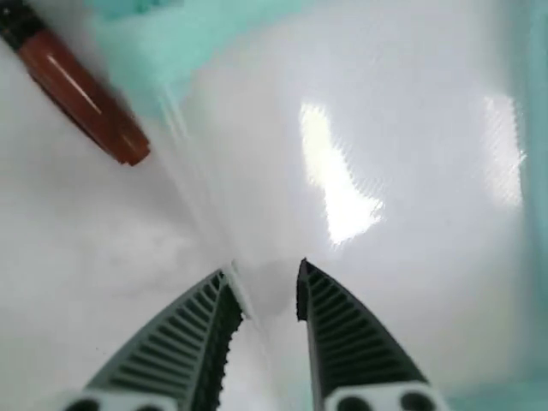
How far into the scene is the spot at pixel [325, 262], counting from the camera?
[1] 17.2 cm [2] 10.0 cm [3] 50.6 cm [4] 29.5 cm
[1] 17.2 cm
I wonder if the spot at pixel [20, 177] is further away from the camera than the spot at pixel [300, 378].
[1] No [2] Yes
[1] No
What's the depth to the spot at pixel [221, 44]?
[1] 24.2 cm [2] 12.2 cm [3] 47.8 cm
[2] 12.2 cm
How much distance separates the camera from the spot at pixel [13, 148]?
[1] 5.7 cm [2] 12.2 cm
[2] 12.2 cm
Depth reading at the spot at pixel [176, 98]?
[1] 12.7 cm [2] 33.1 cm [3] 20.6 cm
[1] 12.7 cm
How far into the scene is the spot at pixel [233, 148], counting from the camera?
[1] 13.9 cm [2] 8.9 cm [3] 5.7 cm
[1] 13.9 cm
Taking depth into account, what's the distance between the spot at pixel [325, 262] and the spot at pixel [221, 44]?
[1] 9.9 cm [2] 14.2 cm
[1] 9.9 cm
